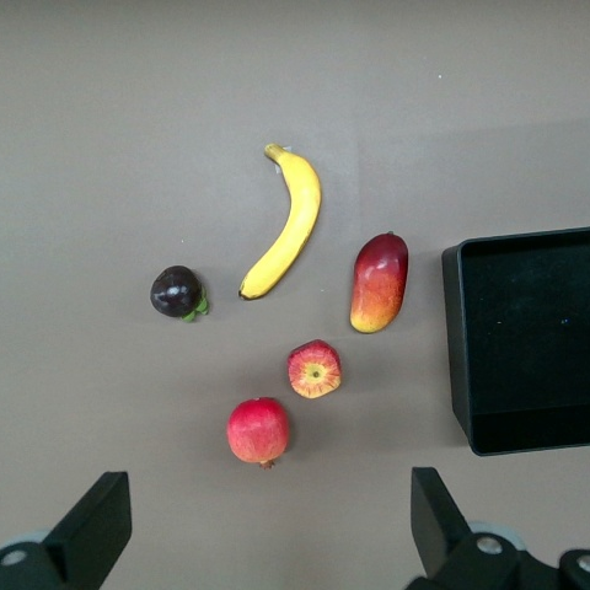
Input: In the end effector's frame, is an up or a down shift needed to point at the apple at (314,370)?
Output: down
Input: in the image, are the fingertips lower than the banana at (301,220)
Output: yes
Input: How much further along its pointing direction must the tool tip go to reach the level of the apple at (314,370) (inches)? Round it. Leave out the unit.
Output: 15
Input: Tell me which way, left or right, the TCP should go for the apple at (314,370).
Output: right
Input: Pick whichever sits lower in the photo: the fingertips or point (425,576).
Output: point (425,576)
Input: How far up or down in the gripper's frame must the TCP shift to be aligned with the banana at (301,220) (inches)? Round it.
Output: 5 up
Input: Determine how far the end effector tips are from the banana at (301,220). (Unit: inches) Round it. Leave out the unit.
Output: 17
